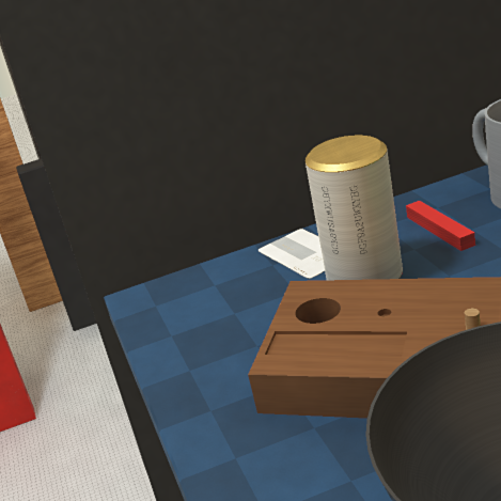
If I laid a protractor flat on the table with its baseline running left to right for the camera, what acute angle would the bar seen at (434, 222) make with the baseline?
~68 deg
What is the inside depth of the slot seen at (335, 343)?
~3 mm
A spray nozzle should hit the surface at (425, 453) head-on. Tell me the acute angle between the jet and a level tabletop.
~35 deg
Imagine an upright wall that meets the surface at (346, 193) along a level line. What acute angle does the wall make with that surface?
~0 deg
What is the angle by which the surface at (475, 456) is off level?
~50 deg
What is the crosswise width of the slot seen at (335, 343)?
~30 mm
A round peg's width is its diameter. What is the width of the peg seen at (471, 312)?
~10 mm
